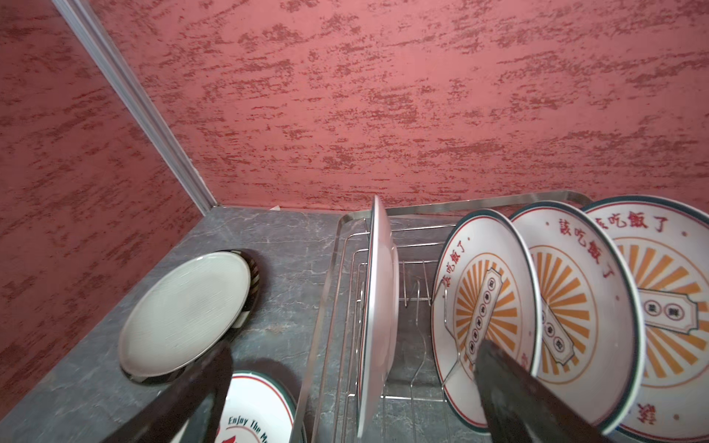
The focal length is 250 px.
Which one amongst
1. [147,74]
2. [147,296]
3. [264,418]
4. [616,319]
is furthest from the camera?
[147,74]

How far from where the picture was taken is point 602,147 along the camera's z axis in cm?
34.3

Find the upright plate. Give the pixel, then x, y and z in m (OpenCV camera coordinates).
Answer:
[378, 307], at (0.018, 0.055, 0.160)

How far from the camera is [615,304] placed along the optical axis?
0.161m

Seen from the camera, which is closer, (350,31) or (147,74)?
(350,31)

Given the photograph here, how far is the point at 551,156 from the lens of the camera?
1.211 ft

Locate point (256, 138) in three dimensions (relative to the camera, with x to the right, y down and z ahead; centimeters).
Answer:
(-19.7, -15.1, 52.3)

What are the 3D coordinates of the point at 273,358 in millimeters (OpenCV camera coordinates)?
(-107, 187, 347)

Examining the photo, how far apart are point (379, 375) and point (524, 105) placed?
0.366m

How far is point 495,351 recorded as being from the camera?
0.083m

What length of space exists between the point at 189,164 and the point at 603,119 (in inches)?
31.85

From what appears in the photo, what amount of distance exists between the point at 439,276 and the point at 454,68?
0.260m

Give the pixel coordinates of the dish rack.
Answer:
(479,206)

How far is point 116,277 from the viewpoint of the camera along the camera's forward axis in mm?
534

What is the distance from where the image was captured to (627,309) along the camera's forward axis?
5.91 inches

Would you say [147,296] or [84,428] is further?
[147,296]

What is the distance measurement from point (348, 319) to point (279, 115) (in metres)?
0.359

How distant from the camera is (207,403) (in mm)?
85

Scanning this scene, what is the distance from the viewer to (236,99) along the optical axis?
1.563ft
